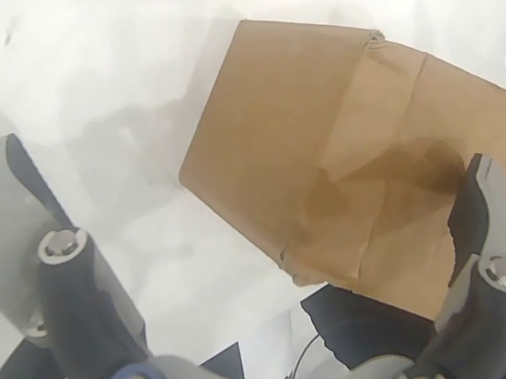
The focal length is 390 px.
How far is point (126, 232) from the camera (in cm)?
17.0
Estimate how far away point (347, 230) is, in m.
0.125
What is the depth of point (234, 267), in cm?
21.5
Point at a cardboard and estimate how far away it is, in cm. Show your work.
Location: (335, 144)
Opposite edges: (320, 281), (422, 52)
Span in the image = √((422 - 320)² + (281 - 52)²) = 251 px
True span ≈ 8.0 cm
Distance from the camera = focal length × true span / span in the image = 390 × 8.0 / 251 = 12.4 cm
